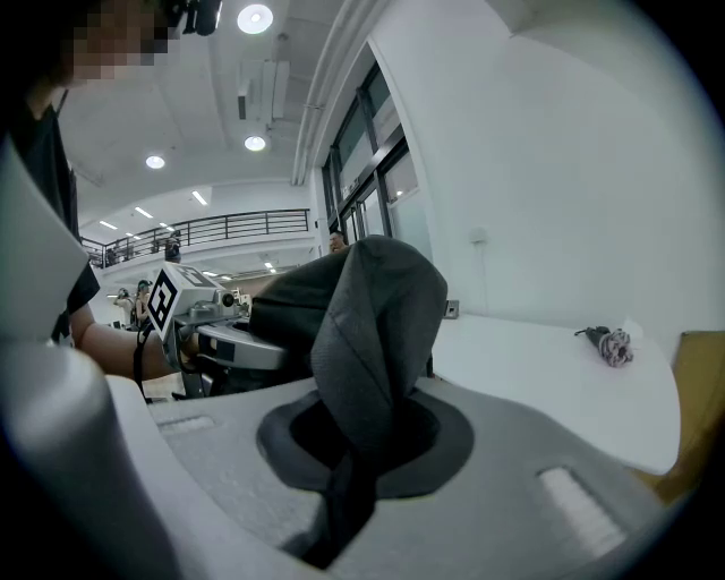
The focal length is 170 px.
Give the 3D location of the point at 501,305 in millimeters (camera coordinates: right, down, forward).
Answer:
(800, 112, 840)

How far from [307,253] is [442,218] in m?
6.104

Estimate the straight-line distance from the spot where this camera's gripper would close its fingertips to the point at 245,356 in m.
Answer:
0.104

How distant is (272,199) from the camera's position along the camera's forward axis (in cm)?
493.1

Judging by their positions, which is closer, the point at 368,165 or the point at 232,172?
the point at 368,165

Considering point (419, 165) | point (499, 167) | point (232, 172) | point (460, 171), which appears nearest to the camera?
point (499, 167)

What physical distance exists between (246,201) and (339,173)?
10.855 feet

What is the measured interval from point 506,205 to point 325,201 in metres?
4.739

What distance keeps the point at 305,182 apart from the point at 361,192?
12.606ft

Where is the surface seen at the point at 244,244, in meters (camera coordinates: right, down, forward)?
(-3.701, -1.299, 4.594)

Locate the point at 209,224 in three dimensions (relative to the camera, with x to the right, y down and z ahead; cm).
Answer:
(-488.2, -193.2, 413.9)

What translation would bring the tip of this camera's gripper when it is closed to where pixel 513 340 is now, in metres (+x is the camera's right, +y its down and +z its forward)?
(0.645, 0.179, 0.468)

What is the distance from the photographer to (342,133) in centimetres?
324.8

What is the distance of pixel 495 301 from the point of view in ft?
2.854

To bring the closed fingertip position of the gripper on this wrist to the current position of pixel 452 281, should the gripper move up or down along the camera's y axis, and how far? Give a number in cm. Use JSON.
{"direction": "up", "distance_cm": 8.6}

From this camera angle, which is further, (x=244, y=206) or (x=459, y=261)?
(x=244, y=206)

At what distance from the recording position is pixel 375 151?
218.1cm

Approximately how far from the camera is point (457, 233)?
3.467 feet

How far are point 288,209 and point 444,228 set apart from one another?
5498 mm

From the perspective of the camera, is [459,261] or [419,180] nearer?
[459,261]

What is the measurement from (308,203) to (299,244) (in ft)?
4.861

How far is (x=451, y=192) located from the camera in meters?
1.021

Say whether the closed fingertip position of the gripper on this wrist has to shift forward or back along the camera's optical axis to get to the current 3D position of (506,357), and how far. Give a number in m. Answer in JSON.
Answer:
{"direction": "forward", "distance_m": 0.374}

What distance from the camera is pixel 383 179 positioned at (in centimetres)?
221.5

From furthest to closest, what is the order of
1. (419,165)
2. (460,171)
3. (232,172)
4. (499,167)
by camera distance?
(232,172)
(419,165)
(460,171)
(499,167)

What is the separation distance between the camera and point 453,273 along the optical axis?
113.4 cm

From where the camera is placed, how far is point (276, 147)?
408.4 cm
